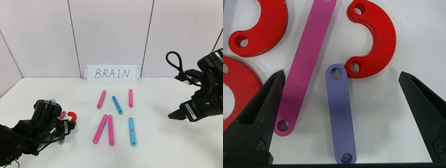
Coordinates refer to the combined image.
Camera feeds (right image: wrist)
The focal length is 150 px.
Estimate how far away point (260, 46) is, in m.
0.116
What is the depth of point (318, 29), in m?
0.123
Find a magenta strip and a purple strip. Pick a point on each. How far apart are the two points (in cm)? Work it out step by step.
Magenta strip: at (305, 58), depth ≈ 12.0 cm
Purple strip: at (339, 112), depth ≈ 12.4 cm
Offset across the image ≈ 5.2 cm
Depth offset = 12.4 - 12.0 = 0.4 cm
Total distance = √(offset across the image² + depth offset²) = √(5.2² + 0.4²) = 5.2 cm
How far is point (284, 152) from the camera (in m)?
0.123
